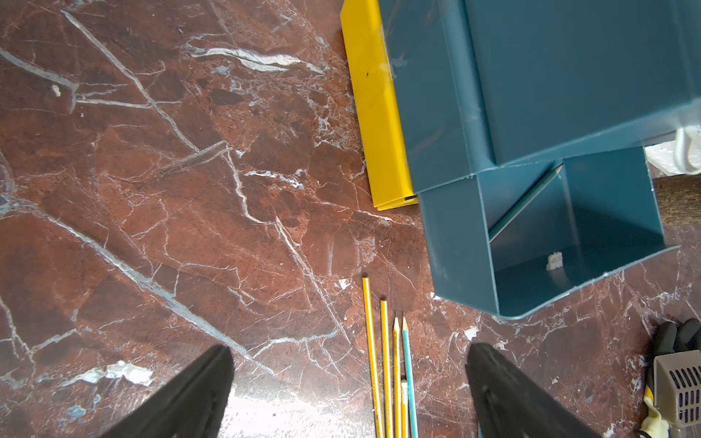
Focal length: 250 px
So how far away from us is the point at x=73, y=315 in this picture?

18.6 centimetres

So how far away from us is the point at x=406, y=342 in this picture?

26.8 centimetres

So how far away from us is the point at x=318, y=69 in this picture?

26.7 centimetres

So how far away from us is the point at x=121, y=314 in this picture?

19.5 centimetres

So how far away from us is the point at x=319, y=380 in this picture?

23.8 centimetres

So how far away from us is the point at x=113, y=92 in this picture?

20.6 centimetres

